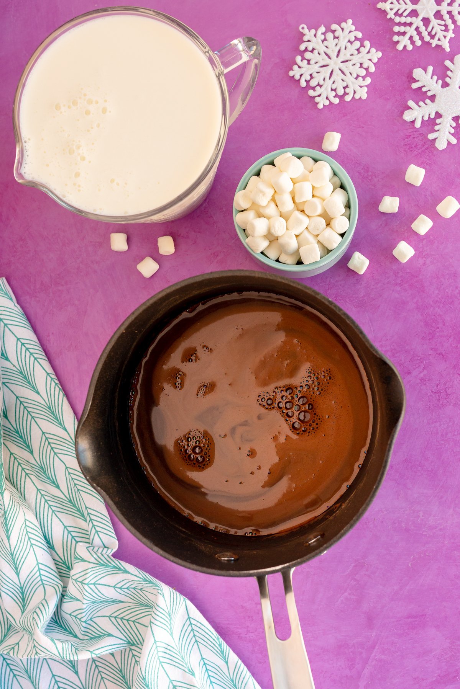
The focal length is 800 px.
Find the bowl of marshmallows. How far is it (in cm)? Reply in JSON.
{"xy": [295, 211], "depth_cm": 54.2}
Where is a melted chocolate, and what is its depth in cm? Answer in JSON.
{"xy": [250, 413], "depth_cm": 53.3}
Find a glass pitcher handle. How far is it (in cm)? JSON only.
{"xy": [245, 74], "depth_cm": 55.8}
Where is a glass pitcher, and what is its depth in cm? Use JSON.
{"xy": [228, 96], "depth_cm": 55.0}
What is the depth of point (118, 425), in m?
0.533
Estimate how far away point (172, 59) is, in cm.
51.8
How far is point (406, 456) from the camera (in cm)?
58.7
